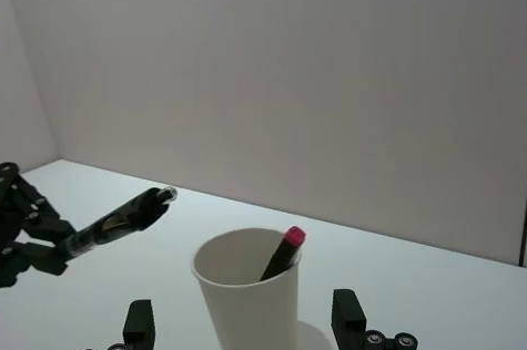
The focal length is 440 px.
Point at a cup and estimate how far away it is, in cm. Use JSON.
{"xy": [249, 314], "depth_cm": 32.2}
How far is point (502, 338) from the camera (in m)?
0.377
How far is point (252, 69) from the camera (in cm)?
57.7
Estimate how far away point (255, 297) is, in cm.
31.4
